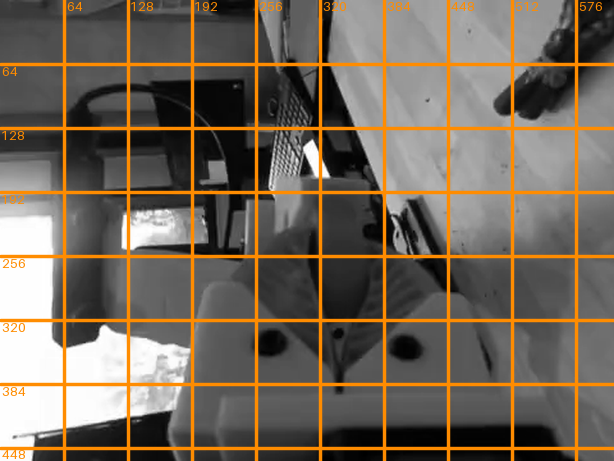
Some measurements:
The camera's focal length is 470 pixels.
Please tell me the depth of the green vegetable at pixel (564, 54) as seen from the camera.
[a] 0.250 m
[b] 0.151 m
a
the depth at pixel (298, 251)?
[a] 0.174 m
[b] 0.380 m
a
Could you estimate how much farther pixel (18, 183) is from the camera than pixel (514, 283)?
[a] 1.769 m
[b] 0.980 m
a
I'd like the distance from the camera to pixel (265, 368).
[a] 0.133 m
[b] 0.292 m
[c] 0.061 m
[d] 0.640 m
a
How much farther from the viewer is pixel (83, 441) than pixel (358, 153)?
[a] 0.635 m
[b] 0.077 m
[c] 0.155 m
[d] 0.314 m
a
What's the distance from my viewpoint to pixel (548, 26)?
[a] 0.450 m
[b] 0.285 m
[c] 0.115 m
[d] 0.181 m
b
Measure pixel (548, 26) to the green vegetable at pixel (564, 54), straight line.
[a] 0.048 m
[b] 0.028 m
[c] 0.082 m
a
